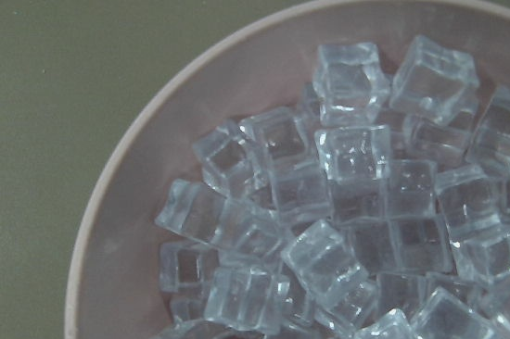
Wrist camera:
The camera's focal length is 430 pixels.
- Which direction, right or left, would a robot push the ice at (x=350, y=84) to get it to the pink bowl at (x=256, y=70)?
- left
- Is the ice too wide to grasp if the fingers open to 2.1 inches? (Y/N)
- N
